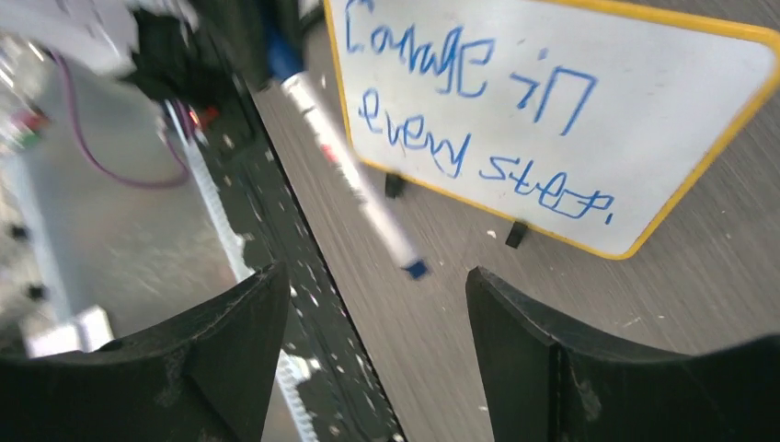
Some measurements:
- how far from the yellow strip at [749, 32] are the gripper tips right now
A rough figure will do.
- roughly 0.22 m
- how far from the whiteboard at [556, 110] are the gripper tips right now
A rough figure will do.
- roughly 0.21 m
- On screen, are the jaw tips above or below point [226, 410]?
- above
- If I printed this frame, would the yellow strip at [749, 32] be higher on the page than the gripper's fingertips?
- yes
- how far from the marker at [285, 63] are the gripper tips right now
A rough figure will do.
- roughly 0.10 m
